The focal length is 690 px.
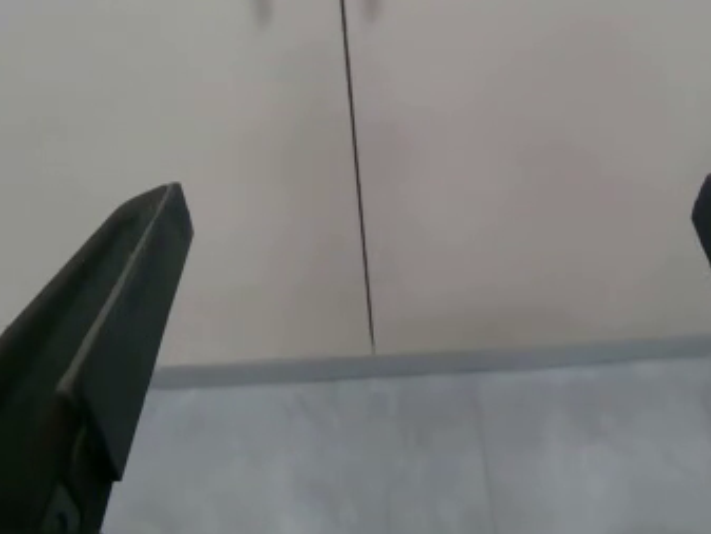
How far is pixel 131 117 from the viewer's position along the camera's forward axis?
1.873 ft

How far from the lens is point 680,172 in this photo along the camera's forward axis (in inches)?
24.64

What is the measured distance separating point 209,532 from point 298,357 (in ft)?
0.727

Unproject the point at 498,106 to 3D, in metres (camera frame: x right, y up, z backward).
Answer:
(0.122, 0.137, -0.572)

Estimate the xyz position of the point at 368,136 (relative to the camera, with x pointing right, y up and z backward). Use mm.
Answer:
(11, 114, -591)

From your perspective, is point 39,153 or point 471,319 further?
point 471,319

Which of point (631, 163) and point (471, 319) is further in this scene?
point (471, 319)

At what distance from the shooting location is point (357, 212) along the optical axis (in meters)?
0.655

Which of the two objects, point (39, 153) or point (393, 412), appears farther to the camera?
point (393, 412)

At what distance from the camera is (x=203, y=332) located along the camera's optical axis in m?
0.775

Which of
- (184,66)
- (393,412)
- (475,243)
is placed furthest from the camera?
(393,412)

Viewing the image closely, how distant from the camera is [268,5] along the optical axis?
50.5cm

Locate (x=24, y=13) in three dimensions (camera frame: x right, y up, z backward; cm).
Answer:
(-24.4, 18.7, -50.4)

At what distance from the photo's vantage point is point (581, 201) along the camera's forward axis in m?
0.651

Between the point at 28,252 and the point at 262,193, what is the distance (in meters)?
0.240

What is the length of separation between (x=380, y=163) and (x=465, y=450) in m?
0.417

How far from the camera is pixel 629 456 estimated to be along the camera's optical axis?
824 millimetres

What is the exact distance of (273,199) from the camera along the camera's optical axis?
640mm

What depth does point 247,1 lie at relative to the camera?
1.646 ft

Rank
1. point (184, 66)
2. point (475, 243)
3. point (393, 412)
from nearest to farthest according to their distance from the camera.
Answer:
point (184, 66) → point (475, 243) → point (393, 412)

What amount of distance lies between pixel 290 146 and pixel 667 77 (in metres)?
0.327

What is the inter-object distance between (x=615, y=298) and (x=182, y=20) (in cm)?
53.7

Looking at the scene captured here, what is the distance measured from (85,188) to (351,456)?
454 mm
